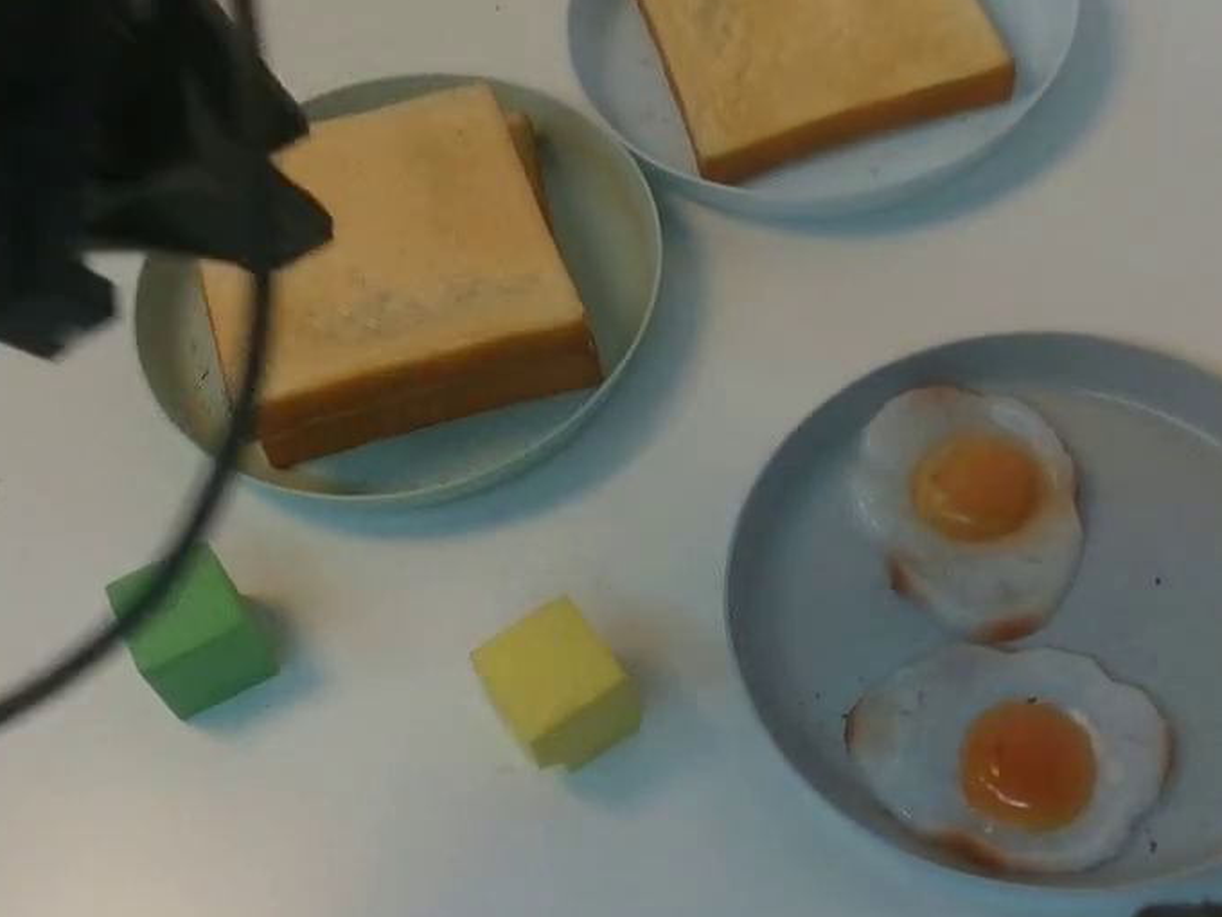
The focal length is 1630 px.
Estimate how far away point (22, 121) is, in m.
0.315
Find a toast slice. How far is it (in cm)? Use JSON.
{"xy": [433, 328], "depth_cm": 53.5}
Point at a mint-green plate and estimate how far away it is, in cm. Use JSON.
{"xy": [426, 466], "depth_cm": 55.1}
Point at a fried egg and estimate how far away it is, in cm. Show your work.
Location: (1009, 750)
Endpoints: (847, 749), (1168, 769)
Size in pixels = √((1168 - 847)² + (769 - 749)²) = 322 px
Physical size ≈ 9.0 cm
Distance from the camera = focal length · physical size / size in pixels = 1630 · 9.0 / 322 = 45.6 cm
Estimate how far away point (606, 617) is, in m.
0.518
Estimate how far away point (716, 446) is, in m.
0.544
